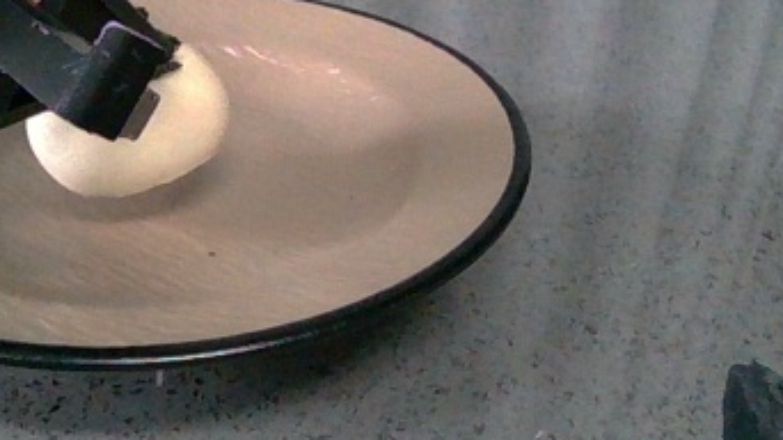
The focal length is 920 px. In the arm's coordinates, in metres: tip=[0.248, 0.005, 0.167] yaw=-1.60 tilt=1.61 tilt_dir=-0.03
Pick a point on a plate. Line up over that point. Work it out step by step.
Plate: at (367, 173)
Where the gripper would land: below the picture
Offset right in the picture ≈ 0.023 m
Offset up in the picture ≈ 0.191 m
Picture right, in the arm's axes = (cos(yaw), sin(yaw)) = (cos(-1.60), sin(-1.60)) = (-0.029, -1.000)
Picture up, in the arm's axes = (-sin(yaw), cos(yaw)) = (1.000, -0.029)
Move = offset right × picture right + offset up × picture up = 0.023 × (-0.029, -1.000) + 0.191 × (1.000, -0.029) = (0.190, -0.029) m
Goal = tip + move = (0.248, 0.005) + (0.190, -0.029) = (0.438, -0.024) m
Length of the move = √(0.190² + (-0.029)²) = 0.192 m
Lined up before moving (within 0.02 m)? 0.192 ≥ 0.02, so no
